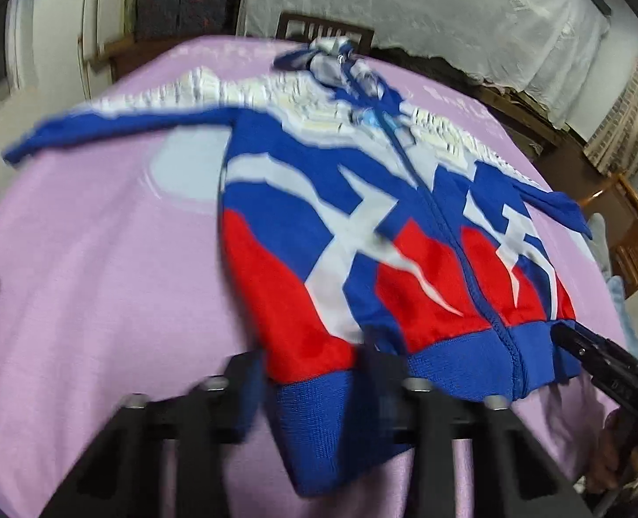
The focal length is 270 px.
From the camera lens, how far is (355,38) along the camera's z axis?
789 mm

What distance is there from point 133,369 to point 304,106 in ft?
1.048

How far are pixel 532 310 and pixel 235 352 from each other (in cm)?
22.1

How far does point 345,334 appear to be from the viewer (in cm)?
13.1

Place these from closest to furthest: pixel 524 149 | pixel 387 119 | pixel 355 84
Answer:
pixel 387 119 → pixel 355 84 → pixel 524 149

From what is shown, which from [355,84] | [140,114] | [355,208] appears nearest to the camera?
[355,208]

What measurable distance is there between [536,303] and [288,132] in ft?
0.929

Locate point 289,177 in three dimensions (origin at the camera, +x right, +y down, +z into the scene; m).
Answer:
(-0.022, -0.062, 0.199)

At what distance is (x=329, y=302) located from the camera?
5.62 inches

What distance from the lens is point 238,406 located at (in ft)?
0.222

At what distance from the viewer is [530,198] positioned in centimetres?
33.4

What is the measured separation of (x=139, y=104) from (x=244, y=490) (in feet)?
1.293

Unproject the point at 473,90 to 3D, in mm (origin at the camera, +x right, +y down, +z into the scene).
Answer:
(806, -885, 1038)

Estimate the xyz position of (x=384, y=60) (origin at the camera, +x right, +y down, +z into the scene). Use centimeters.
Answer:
(32.0, -96.8, 102.9)

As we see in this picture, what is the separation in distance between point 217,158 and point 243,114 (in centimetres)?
7.0

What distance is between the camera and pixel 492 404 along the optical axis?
0.062m

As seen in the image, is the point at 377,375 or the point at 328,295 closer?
the point at 377,375

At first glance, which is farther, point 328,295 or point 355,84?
point 355,84

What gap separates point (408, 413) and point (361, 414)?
0.031 metres

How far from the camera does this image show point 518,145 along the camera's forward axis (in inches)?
47.41

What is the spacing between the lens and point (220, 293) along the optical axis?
140mm

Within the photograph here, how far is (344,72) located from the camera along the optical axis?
36.4cm
